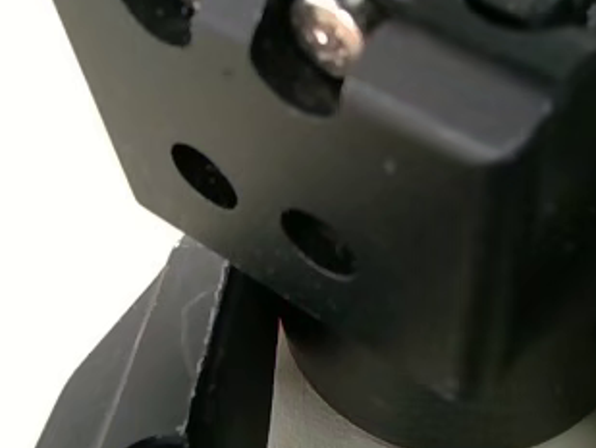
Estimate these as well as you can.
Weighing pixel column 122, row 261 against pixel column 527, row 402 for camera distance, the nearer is pixel column 527, row 402.
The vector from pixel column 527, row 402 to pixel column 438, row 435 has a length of 0.5 inches.
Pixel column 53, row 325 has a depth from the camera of 4.2 inches.
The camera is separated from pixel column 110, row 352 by 2.7 inches.
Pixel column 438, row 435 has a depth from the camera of 3.3 inches.
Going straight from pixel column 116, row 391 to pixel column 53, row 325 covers 1.8 inches.
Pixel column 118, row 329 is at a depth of 2.7 inches.
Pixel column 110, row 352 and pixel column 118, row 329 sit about 0.1 inches from each other.
